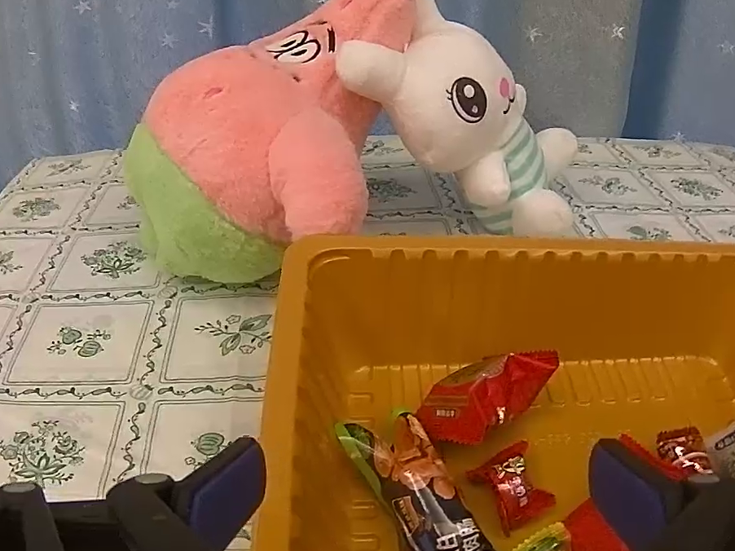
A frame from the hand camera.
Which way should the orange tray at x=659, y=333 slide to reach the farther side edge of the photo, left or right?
Left.
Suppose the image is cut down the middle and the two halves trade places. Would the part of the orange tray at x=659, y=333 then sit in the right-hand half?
No.
